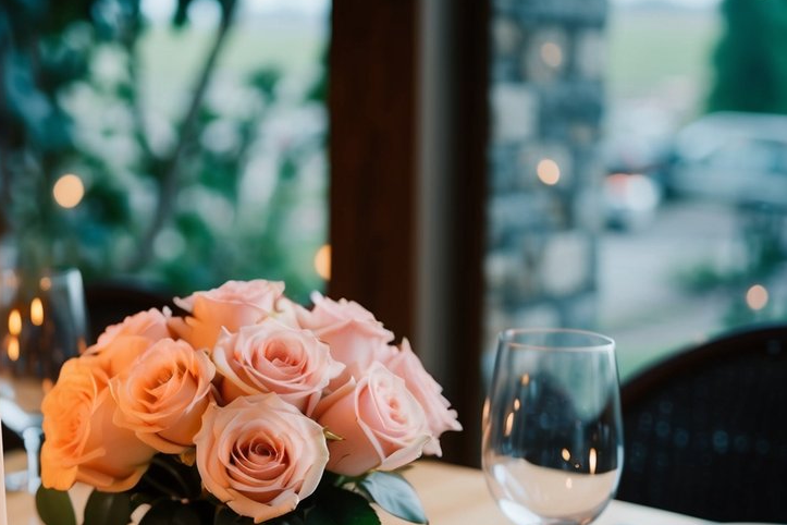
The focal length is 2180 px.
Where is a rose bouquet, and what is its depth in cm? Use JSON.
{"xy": [240, 455], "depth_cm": 112.5}
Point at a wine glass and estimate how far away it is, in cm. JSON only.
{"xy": [552, 468], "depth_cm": 116.1}
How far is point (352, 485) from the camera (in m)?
1.203
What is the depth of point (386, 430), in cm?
115.2
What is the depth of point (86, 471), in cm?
117.0
